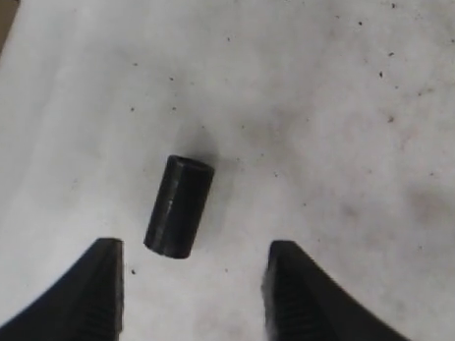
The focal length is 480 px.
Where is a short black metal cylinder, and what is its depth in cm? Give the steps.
Location: (180, 207)
Edges: (164, 256), (193, 160)
Size in the image = √((193 - 164)² + (256 - 160)²) = 100 px
Physical size ≈ 3.6 cm
Distance from the camera = focal length × physical size / size in the image = 480 × 3.6 / 100 = 17.3 cm
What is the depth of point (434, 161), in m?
0.17
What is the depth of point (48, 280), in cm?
20.0
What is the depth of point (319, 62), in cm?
17.5
